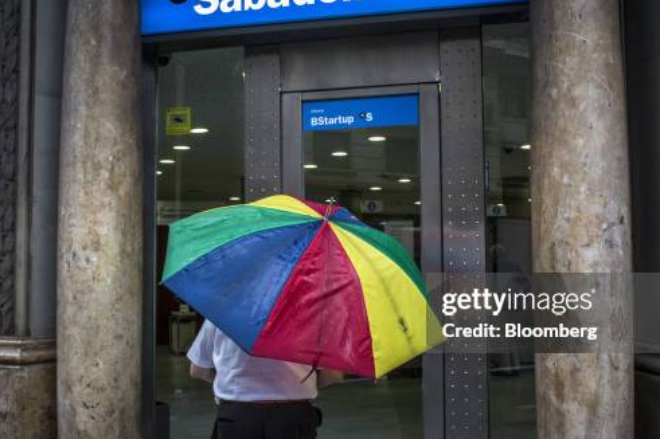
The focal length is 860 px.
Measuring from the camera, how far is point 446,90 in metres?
5.92

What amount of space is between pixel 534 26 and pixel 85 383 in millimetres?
3620

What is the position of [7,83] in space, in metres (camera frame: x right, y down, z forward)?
(-2.36, -0.99, 6.40)

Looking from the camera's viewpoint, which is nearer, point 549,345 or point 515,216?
point 549,345

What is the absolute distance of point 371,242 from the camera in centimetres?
322

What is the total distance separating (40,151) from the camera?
244 inches

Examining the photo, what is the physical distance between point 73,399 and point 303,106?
255 centimetres

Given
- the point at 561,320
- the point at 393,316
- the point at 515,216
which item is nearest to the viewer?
the point at 393,316

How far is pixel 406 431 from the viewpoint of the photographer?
6102mm

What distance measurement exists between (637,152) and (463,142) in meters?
1.19

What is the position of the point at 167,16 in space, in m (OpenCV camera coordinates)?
(-1.19, -1.48, 6.34)

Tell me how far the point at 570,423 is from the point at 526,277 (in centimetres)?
118

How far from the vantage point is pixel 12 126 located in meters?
6.35

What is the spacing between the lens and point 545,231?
4.92 m

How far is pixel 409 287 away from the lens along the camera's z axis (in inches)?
123

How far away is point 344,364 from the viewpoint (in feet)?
9.46

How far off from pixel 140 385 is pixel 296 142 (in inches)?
79.5

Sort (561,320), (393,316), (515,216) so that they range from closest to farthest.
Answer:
(393,316)
(561,320)
(515,216)

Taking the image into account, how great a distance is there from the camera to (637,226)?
16.9 feet

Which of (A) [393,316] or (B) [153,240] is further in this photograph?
(B) [153,240]

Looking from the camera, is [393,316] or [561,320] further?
[561,320]

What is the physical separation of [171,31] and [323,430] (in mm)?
3171

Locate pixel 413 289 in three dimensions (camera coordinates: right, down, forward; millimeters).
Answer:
(305, 255, 3151)
